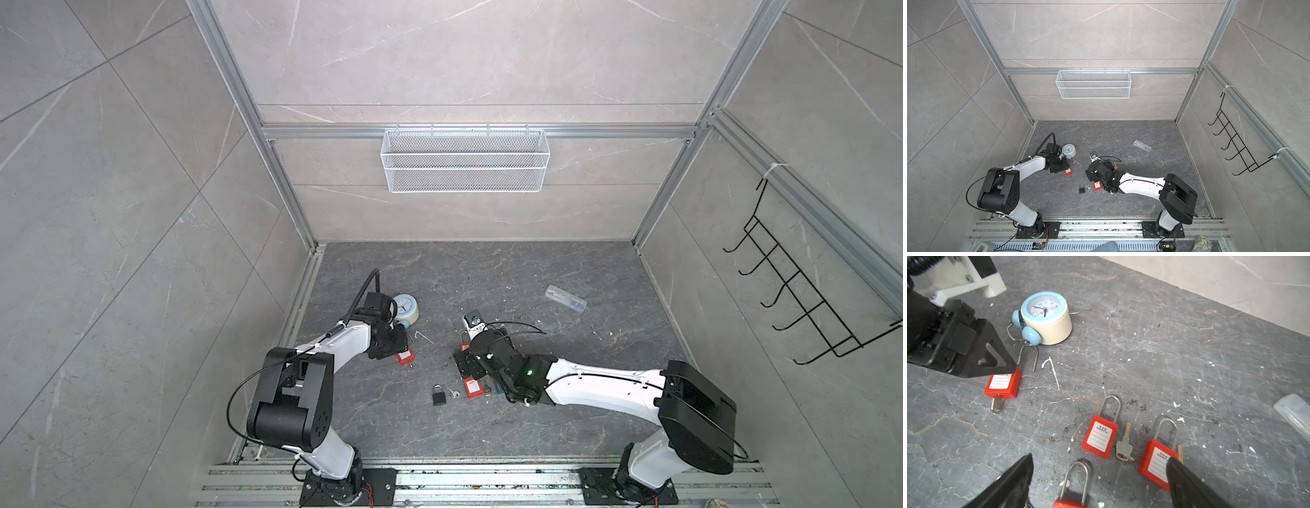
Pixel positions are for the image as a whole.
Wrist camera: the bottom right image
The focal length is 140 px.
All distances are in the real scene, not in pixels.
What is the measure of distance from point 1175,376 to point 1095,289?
0.28m

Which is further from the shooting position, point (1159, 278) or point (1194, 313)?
point (1159, 278)

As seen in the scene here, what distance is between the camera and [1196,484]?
67 mm

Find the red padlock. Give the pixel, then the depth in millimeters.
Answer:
(1003, 384), 220 millimeters

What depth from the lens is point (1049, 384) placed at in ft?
0.81

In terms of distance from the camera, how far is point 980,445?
0.657ft

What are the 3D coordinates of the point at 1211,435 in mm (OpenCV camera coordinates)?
(179, 81, 228)

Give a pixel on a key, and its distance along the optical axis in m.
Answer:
(996, 405), 0.212 m

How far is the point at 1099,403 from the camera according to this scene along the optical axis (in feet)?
0.78

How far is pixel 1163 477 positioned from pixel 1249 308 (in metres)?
0.46

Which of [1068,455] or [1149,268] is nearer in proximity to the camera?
[1068,455]

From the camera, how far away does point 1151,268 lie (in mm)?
417

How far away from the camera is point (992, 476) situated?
18.6 cm

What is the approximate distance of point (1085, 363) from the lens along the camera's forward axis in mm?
271

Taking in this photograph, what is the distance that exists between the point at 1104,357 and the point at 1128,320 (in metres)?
0.12

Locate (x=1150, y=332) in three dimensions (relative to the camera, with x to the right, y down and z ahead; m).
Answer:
(0.115, -0.101, 0.318)

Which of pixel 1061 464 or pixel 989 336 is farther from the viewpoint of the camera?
pixel 1061 464

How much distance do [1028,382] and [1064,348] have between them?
90 mm

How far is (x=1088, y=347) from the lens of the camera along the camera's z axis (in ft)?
0.95
